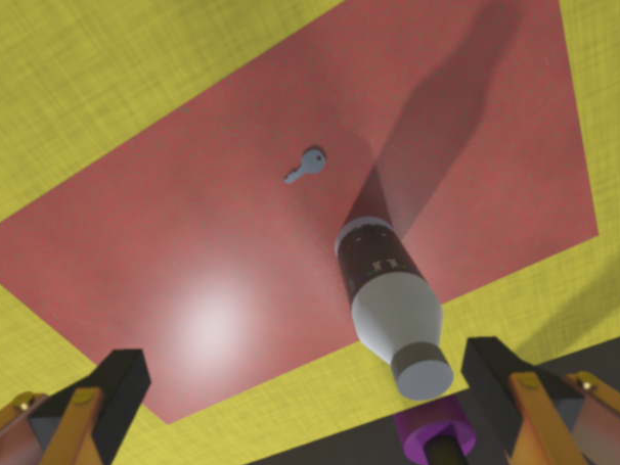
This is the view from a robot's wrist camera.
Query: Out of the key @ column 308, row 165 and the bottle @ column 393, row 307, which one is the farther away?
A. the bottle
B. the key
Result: B.
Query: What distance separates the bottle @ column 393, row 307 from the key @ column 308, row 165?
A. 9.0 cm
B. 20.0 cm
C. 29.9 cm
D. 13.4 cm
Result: D.
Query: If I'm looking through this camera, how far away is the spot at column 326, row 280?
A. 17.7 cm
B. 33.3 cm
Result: B.
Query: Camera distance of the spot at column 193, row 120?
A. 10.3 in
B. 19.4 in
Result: A.
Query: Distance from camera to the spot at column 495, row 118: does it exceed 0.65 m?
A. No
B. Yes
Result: A.
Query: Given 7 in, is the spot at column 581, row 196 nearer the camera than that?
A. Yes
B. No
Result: B.
